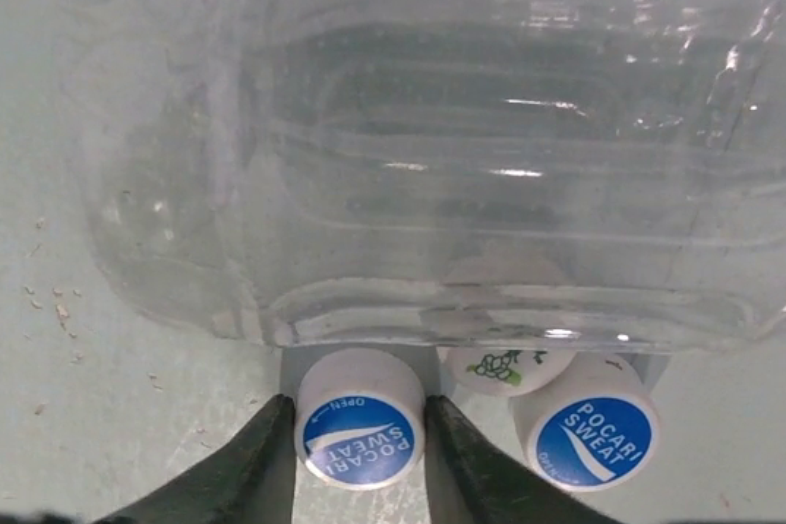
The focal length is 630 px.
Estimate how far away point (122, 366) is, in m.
0.148
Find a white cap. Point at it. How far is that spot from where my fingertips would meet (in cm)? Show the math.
Where the fingertips would meet: pixel (359, 412), depth ≈ 14.9 cm
White cap: pixel (359, 436), depth ≈ 12.9 cm
Ahead = object depth - fingertip depth = 12.9 - 14.9 = -2.0 cm
Right of the fingertips ≈ 0.0 cm
Down from the fingertips ≈ 0.3 cm
Distance = √(ahead² + right² + down²) = √((-2.0)² + 0.0² + 0.3²) = 2.0 cm
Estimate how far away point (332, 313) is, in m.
0.133
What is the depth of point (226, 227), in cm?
12.9
